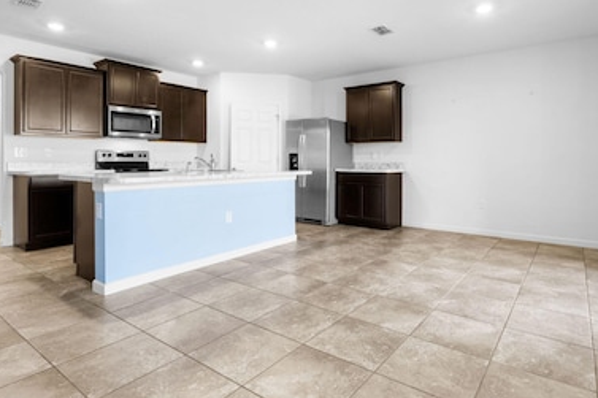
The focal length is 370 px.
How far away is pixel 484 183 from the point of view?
513 cm

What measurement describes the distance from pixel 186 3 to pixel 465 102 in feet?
13.1

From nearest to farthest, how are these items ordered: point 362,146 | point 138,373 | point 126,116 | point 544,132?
point 138,373
point 544,132
point 126,116
point 362,146

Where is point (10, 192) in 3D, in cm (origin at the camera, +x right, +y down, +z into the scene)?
(-355, -13, 486)

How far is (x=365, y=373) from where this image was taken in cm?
197

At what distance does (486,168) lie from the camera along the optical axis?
5095 millimetres

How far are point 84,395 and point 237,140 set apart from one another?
511 centimetres

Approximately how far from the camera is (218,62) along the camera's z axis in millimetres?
5814

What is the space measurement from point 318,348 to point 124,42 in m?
4.48

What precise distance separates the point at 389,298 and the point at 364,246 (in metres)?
1.75

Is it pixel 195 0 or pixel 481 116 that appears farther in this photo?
pixel 481 116

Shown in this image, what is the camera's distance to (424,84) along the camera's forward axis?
555cm

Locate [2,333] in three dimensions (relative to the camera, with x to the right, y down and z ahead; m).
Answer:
(-1.80, 0.80, 2.52)

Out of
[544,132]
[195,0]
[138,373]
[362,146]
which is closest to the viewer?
[138,373]

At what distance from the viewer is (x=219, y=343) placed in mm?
2322

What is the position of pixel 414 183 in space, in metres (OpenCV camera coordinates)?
(1.90, -0.29, 5.83)

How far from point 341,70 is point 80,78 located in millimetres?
3928

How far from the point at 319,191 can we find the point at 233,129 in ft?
6.20

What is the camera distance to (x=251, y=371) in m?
2.02

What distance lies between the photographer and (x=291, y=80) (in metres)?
6.70

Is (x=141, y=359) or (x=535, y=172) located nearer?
(x=141, y=359)

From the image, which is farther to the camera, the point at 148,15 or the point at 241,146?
the point at 241,146

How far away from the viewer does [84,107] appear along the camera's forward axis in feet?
16.6
